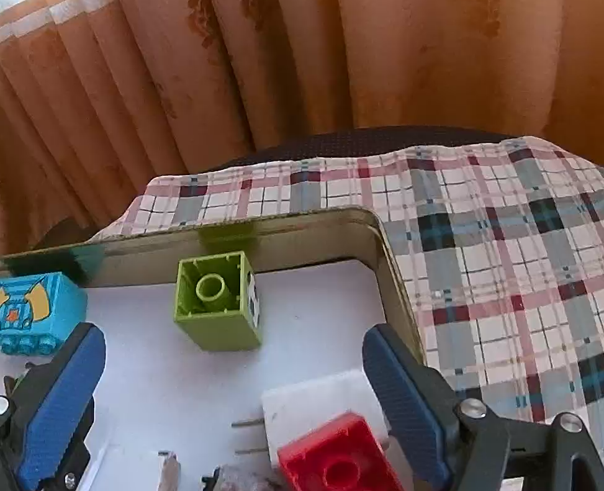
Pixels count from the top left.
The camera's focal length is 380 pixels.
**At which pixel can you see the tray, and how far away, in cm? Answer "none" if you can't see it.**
x=396, y=288, 15.9 cm

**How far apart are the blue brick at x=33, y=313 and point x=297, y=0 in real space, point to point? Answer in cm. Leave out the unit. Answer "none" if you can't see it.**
35.7

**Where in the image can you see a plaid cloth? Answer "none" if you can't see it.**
x=539, y=269

